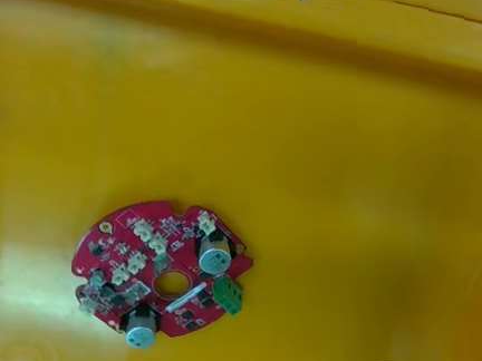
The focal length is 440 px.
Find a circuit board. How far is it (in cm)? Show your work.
Position in the image: (122, 261)
Opposite edges: (74, 257), (237, 277)
Span in the image = √((237 − 74)² + (277 − 257)²) = 164 px
Real span ≈ 8.7 cm
Depth = focal length × real span / span in the image = 440 × 8.7 / 164 = 23.3 cm
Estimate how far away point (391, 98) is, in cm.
21.8
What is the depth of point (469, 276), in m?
0.257
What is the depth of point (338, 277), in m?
0.253
